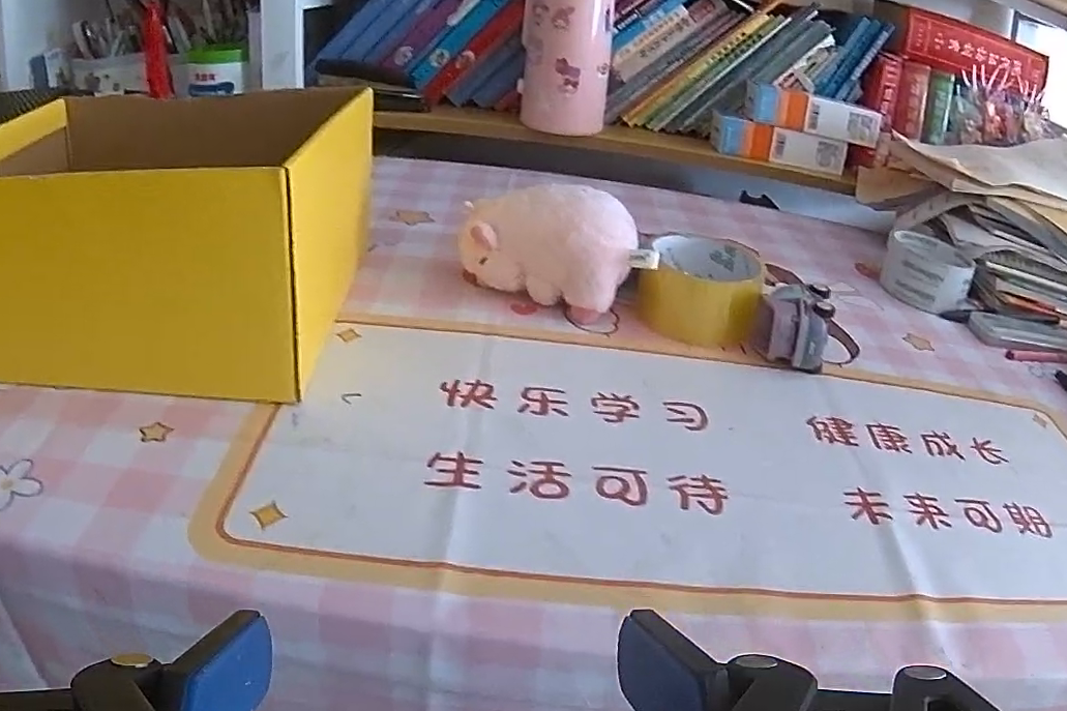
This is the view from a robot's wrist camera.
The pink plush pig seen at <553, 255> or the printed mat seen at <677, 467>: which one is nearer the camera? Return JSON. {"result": "printed mat"}
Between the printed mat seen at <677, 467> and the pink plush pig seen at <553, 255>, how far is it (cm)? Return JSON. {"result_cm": 15.7}
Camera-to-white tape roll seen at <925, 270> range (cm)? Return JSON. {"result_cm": 51.8}
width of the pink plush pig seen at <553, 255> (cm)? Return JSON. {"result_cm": 7.4}
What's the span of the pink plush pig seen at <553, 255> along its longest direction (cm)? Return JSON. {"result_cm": 10.5}
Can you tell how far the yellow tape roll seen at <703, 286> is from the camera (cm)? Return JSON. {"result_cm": 42.7}
